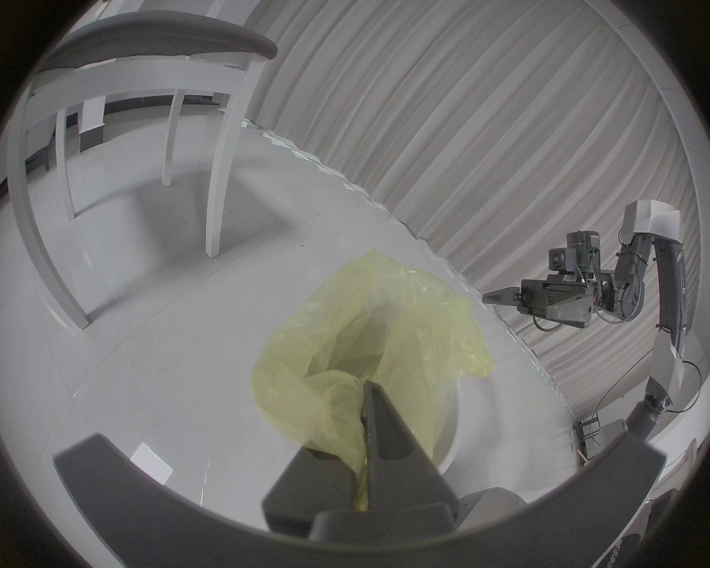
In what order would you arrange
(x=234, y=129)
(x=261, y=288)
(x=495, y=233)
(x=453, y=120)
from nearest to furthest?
(x=234, y=129) < (x=261, y=288) < (x=453, y=120) < (x=495, y=233)

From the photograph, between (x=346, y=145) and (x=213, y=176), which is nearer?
(x=213, y=176)

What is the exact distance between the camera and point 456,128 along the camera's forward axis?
0.814 m

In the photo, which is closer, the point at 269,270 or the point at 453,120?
the point at 269,270

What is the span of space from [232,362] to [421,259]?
102.8 centimetres

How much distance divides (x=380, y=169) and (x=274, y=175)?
26.44 inches

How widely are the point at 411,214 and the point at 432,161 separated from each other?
368 mm

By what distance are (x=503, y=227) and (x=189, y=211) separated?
4.984ft

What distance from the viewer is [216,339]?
0.309 metres

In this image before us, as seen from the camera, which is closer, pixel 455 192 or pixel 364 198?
pixel 455 192

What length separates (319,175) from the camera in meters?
1.086

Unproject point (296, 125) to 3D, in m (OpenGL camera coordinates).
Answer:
(-0.425, 1.145, -1.094)

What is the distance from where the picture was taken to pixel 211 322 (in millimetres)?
322

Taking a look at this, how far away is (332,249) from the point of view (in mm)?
680

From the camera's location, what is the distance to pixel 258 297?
16.33 inches

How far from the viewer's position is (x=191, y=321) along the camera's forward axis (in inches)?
11.70

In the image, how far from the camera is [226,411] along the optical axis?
0.816 feet

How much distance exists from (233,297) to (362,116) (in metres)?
1.261

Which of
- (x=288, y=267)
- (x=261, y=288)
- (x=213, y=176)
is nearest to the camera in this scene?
(x=213, y=176)

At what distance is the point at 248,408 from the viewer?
273 millimetres

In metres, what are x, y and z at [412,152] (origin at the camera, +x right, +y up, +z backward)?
(0.346, 0.794, -0.988)

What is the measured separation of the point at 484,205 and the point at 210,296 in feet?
4.427

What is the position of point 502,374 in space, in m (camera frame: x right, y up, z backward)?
(0.808, -0.495, -0.831)
